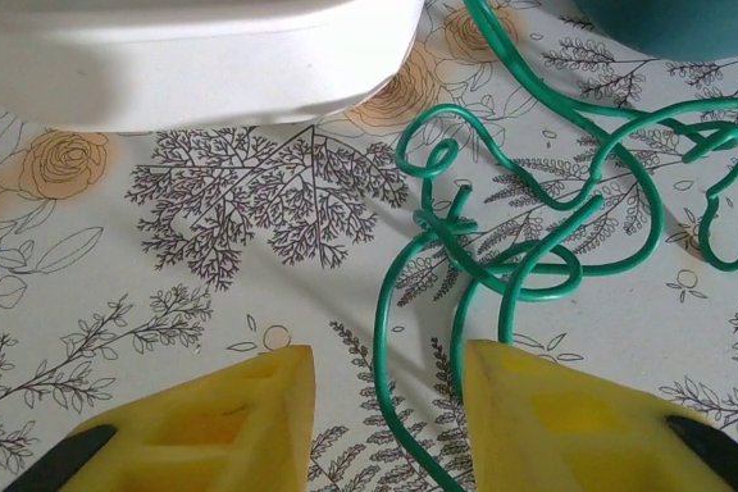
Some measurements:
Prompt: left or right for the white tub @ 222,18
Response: left

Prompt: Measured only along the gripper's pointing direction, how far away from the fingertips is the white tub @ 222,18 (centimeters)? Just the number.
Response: 3.4

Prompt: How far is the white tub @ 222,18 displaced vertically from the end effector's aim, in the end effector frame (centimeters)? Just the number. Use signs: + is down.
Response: -5.8

